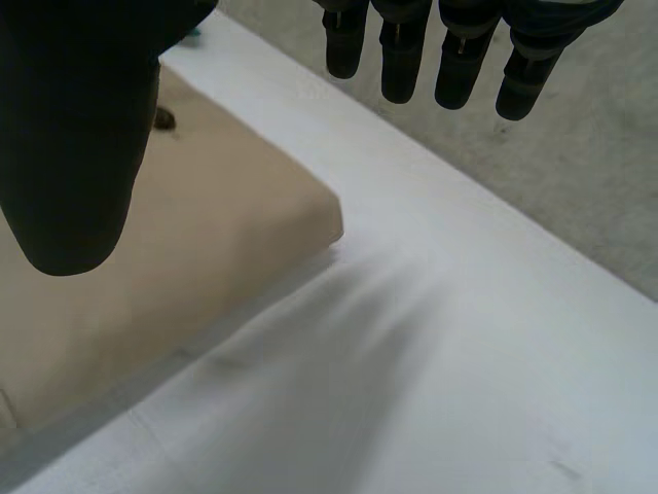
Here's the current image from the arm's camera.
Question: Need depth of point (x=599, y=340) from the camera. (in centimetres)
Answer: Point (x=599, y=340) sits about 36.4 cm away.

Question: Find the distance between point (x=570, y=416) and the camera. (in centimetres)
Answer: I'd say 26.5 cm.

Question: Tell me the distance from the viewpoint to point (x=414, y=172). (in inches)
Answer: 20.0 in, roughly.

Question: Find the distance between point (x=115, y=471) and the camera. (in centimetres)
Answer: It's about 14.5 cm away.

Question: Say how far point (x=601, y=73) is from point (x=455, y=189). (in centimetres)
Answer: Best guess: 21.2 cm.

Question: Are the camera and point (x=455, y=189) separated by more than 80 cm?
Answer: no

